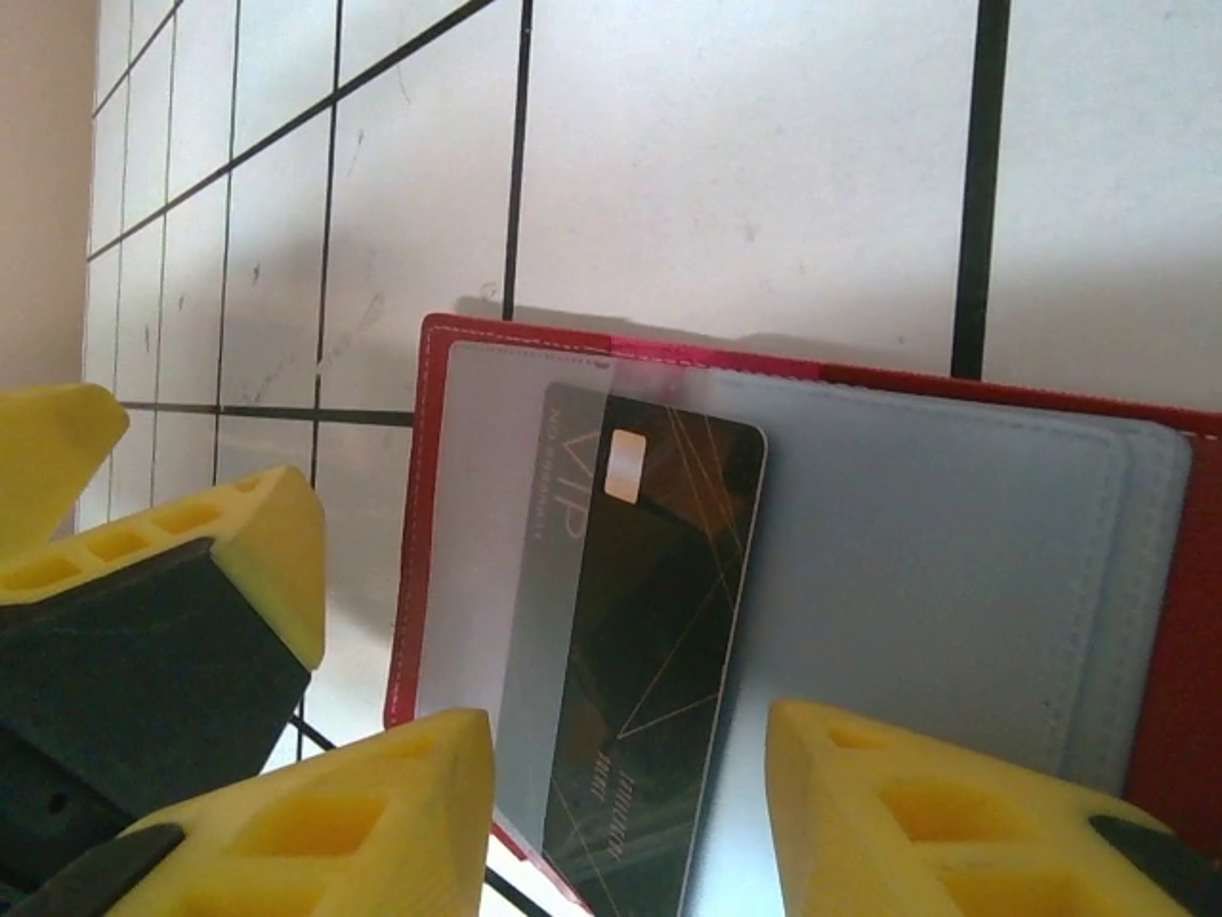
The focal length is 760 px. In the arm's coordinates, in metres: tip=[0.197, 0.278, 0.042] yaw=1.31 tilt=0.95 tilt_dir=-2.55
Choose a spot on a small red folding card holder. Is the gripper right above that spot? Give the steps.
Small red folding card holder: pixel (1177, 612)
Where the gripper would land: (737, 716)
Offset right in the image ~ 0.052 m
Offset up in the image ~ 0.017 m
Image right, in the arm's axes = (cos(yaw), sin(yaw)) = (cos(1.31), sin(1.31)) = (0.258, 0.966)
Image up, in the arm's axes = (-sin(yaw), cos(yaw)) = (-0.966, 0.258)
Move = offset right * image right + offset up * image up = 0.052 * (0.258, 0.966) + 0.017 * (-0.966, 0.258) = (-0.003, 0.055) m
Goal = tip + move = (0.197, 0.278) + (-0.003, 0.055) = (0.194, 0.333) m
Distance to move = sqrt((-0.003)**2 + 0.055**2) = 0.055 m
Lined up (within 0.02 m)? 0.055 >= 0.02, so no
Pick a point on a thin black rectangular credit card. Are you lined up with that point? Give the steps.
Thin black rectangular credit card: pixel (650, 631)
Where the gripper would land: (737, 716)
Offset right in the image ~ -0.015 m
Offset up in the image ~ 0.011 m
Image right, in the arm's axes = (cos(yaw), sin(yaw)) = (cos(1.31), sin(1.31)) = (0.258, 0.966)
Image up, in the arm's axes = (-sin(yaw), cos(yaw)) = (-0.966, 0.258)
Move = offset right * image right + offset up * image up = -0.015 * (0.258, 0.966) + 0.011 * (-0.966, 0.258) = (-0.014, -0.012) m
Goal = tip + move = (0.197, 0.278) + (-0.014, -0.012) = (0.183, 0.266) m
Distance to move = sqrt((-0.014)**2 + (-0.012)**2) = 0.018 m
Lined up (within 0.02 m)? 0.018 < 0.02, so yes
